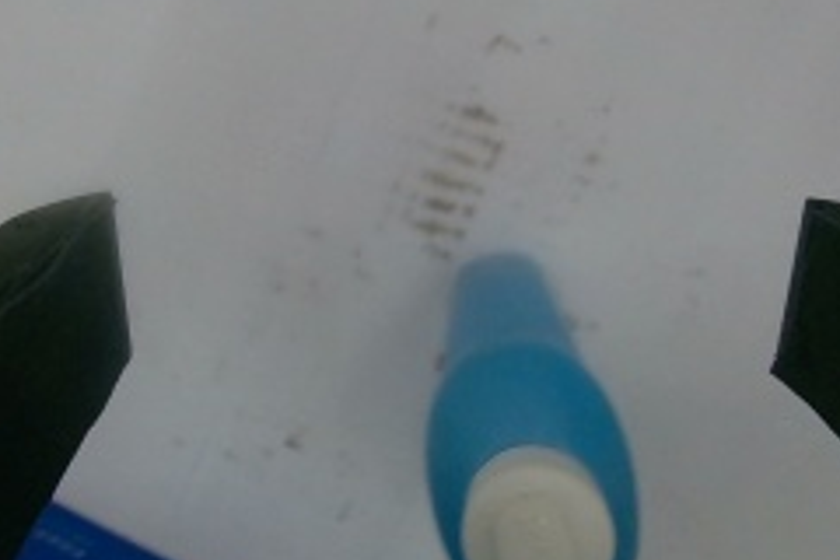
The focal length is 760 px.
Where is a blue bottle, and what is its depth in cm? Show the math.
Pixel: (526, 446)
Edges: (428, 425), (617, 425)
Apparent size = 617 − 428 = 189 px
Real size ≈ 4.7 cm
Depth = focal length × real size / apparent size = 760 × 4.7 / 189 = 18.9 cm
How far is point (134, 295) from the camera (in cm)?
37.5
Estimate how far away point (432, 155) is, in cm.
35.2
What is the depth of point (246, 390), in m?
0.369
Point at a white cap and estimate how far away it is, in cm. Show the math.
Pixel: (537, 516)
Edges: (463, 521), (610, 521)
Apparent size = 610 − 463 = 147 px
Real size ≈ 3.1 cm
Depth = focal length × real size / apparent size = 760 × 3.1 / 147 = 16.0 cm
